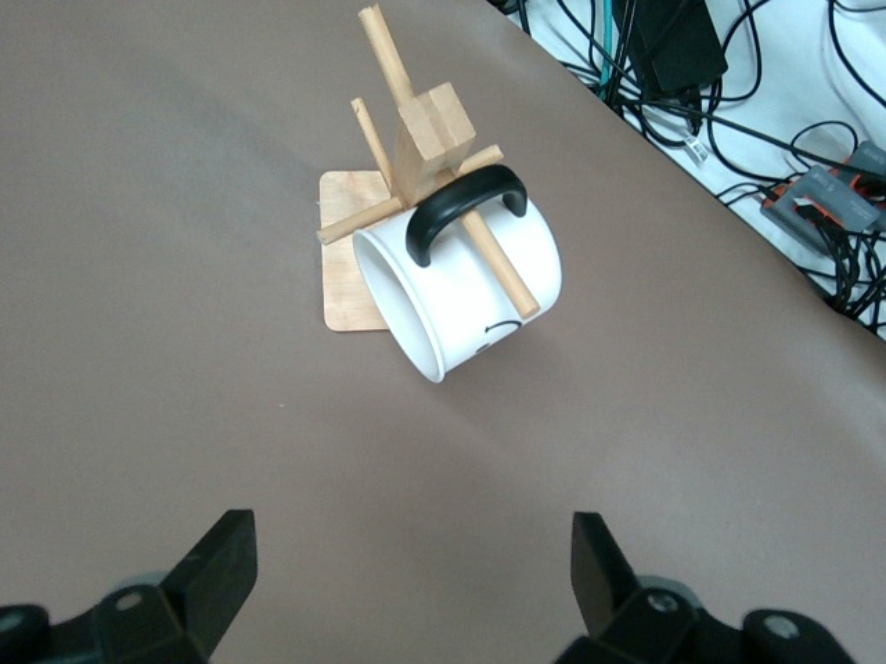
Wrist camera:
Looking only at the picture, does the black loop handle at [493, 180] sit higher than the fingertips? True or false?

True.

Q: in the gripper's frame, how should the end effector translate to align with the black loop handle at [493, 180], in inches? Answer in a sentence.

1.2 inches right and 4.9 inches up should do it.

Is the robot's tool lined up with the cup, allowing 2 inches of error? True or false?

False

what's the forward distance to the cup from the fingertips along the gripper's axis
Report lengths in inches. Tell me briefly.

Approx. 4.1 inches.

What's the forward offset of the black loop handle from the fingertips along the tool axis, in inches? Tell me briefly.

Roughly 3.4 inches.

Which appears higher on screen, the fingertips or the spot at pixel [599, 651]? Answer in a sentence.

In the picture, the fingertips appear higher than the spot at pixel [599, 651].

